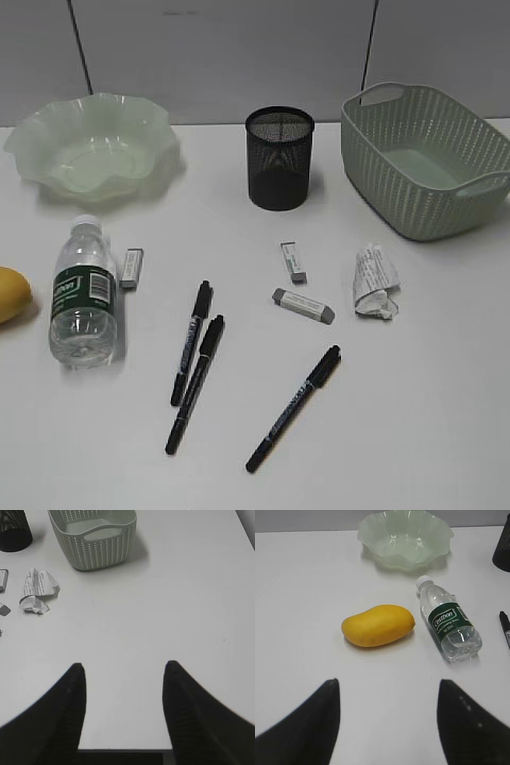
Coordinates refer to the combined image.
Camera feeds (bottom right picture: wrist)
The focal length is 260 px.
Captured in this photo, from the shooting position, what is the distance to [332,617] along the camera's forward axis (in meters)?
0.477

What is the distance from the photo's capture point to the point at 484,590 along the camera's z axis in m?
0.532

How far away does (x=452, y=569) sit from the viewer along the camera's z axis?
576 millimetres

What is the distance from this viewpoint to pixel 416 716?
36.1 cm

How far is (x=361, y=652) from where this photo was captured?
428 millimetres

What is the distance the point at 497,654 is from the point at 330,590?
1.077 ft

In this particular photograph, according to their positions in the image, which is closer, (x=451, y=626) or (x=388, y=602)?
(x=451, y=626)

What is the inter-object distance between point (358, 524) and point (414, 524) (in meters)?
0.143

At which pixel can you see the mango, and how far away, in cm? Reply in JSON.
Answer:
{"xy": [378, 625], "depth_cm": 40.1}

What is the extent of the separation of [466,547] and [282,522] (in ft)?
1.480

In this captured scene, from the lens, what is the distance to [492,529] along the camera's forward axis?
68.6cm

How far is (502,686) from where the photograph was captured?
0.393 meters

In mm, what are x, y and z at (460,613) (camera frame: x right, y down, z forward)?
(122, -38, 411)

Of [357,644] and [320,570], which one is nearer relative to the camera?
[357,644]

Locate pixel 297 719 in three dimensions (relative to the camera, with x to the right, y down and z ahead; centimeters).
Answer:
(-2.7, 2.6, 8.4)

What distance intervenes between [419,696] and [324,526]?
49.8cm

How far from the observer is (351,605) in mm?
497

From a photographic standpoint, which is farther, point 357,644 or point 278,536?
point 278,536
